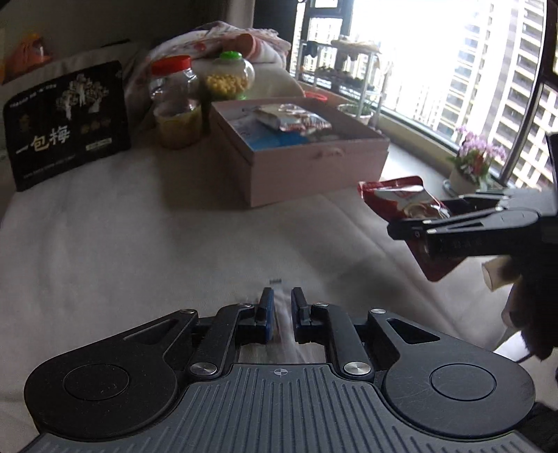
> is the spot at (319,29) further away than 70 inches from cam
[1] Yes
[2] No
1
> depth of the white cloth near (140,244)
[1] 9.1 inches
[2] 4.3 inches
1
> From the white cloth near (140,244), how far is the spot at (340,197)?
[1] 9.3 inches
[2] 15.2 inches
[3] 24.7 inches
1
> What's the depth to the spot at (199,74)?
[1] 146.3 inches
[2] 31.0 inches
[3] 67.4 inches
[4] 14.3 inches
4
> camera to the spot at (501,174) distance pls
[1] 38.1 inches
[2] 55.8 inches
2
> Range to the spot at (113,117)?
[1] 13.2 inches
[2] 6.4 inches
[3] 3.1 inches
1
